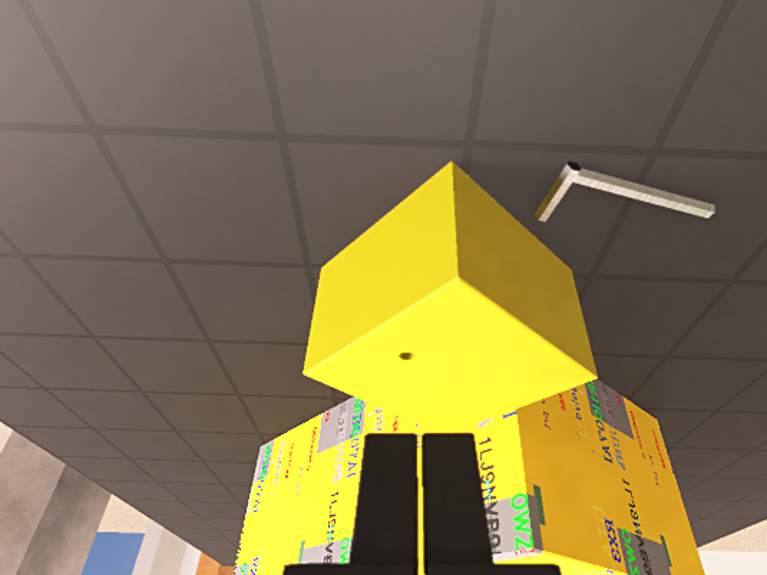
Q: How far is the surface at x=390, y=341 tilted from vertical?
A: approximately 90 deg
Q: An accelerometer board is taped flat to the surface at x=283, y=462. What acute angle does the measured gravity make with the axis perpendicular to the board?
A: approximately 90 deg
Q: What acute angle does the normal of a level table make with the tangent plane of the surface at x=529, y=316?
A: approximately 0 deg
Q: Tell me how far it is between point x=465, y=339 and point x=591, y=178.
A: approximately 5.7 centimetres
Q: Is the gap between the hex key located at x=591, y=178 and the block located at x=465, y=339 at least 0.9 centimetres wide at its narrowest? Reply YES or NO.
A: NO
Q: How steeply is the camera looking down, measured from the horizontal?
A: approximately 40 deg
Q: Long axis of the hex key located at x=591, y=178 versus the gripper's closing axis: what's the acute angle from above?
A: approximately 17 deg
